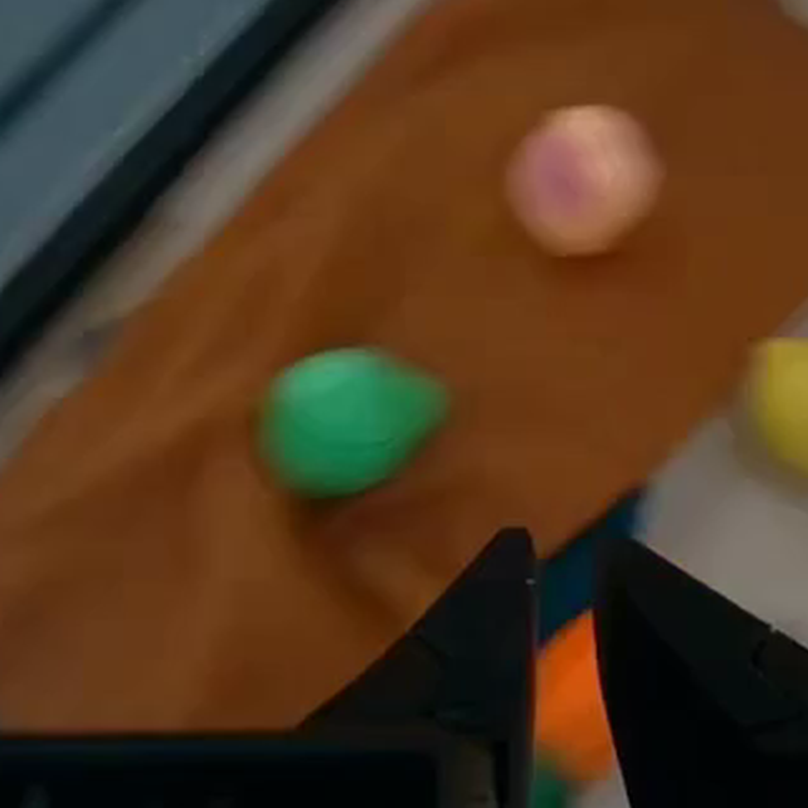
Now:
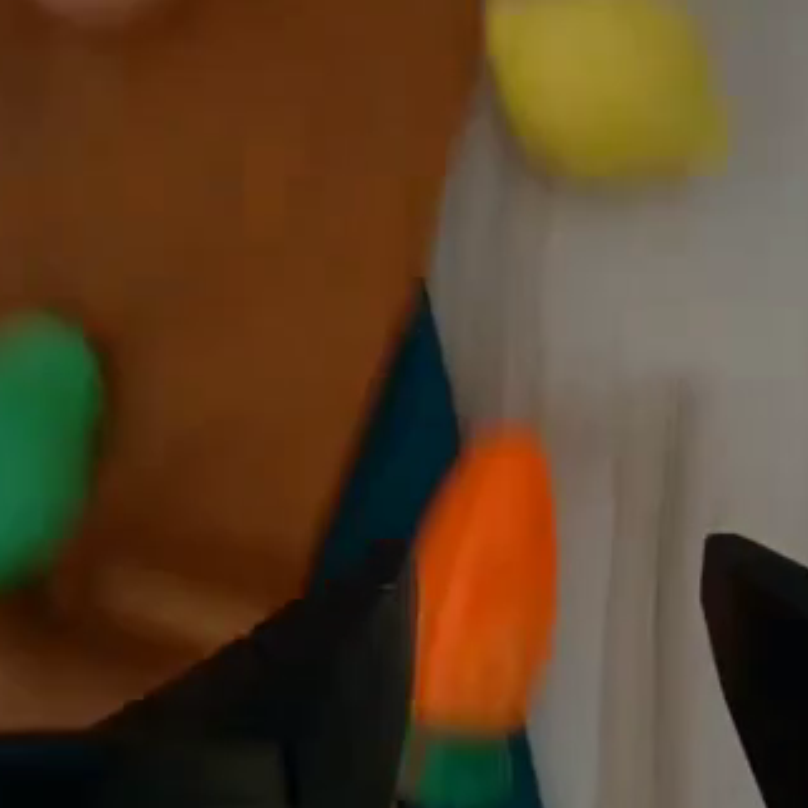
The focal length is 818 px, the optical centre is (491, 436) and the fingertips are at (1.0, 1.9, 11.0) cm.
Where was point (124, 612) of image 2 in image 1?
[364, 567]
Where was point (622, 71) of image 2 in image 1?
out of view
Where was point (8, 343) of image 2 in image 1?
[409, 369]
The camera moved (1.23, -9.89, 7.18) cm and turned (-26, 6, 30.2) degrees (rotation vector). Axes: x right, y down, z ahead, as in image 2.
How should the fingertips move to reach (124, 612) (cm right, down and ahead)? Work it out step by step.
Match in image 1: (364, 567)
Lens distortion: small
With the camera's turn undone = (364, 567) rotated by (26, -6, -30.2) degrees = (263, 277)
Disparity in y = 277 - 612 = -335 px
Pixels from centre = 277 - 436 = -159 px
Depth = (focal length * move down - pixels from centre * move ahead) / disparity = (818 * (-9.89) - (-159) * 7.18) / (-335) = (-8090.02 - (-1141.62)) / (-335) = -6948.4 / (-335) = 20.7 cm
Right of the camera = (x - centre x) * depth / focal length = (124 - 491) * 20.7 / 818 = -9.3 cm
Down from the camera = (y - centre y) * depth / focal length = (612 - 436) * 20.7 / 818 = 4.5 cm
Offset = (right, down, depth) - fingertips = (-9.3, 4.5, 20.7) - (1.0, 1.9, 11.0) = (-10.3, 2.6, 9.7) cm
Between the fingers? no
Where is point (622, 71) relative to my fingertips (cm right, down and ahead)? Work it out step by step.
Match in image 1: out of view, so can't triangulate
Estimated depth: about 17.2 cm
Right of the camera = (x - centre x) * depth / focal length = (622 - 491) * 17.2 / 818 = 2.8 cm
Down from the camera = (y - centre y) * depth / focal length = (71 - 436) * 17.2 / 818 = -7.7 cm
Offset = (right, down, depth) - fingertips = (2.8, -7.7, 17.2) - (1.0, 1.9, 11.0) = (1.8, -9.6, 6.2) cm
Between the fingers? no
